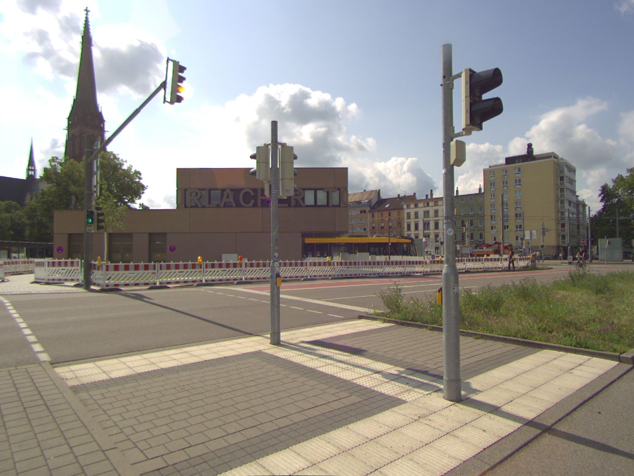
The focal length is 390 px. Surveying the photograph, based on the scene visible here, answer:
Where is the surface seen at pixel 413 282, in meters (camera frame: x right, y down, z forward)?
(4.36, 1.94, 18.02)

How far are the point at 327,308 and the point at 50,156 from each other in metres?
81.7

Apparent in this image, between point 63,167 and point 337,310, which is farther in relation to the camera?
point 63,167

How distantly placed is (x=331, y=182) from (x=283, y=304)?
20.0 m

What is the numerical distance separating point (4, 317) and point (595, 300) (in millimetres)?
14663

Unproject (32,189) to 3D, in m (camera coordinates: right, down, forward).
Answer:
(-52.16, -8.61, 68.70)

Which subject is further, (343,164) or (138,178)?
(138,178)

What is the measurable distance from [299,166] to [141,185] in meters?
53.0

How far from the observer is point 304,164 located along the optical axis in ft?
96.0

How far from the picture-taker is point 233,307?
9594 mm

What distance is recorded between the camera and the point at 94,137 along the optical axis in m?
15.8

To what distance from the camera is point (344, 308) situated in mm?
9888

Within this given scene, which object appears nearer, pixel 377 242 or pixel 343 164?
pixel 343 164

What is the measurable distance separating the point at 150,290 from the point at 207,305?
401 cm

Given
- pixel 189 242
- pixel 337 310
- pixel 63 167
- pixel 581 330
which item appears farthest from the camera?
pixel 63 167

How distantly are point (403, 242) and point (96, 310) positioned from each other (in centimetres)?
3932

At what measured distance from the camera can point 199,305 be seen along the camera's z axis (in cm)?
979

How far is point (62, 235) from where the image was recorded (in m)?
28.0

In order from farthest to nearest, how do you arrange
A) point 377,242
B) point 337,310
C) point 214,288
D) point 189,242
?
point 377,242
point 189,242
point 214,288
point 337,310

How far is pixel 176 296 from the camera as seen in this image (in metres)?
11.5

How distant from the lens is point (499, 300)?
987 centimetres

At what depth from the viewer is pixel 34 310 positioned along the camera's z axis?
867 cm

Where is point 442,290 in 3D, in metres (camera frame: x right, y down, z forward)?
(1.25, 0.51, 3.99)
